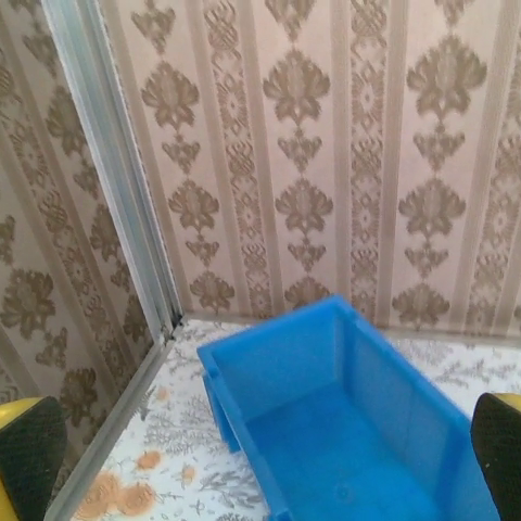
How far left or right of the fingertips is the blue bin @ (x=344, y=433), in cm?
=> right 8.2 cm
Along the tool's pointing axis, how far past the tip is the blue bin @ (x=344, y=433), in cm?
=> approximately 23.4 cm
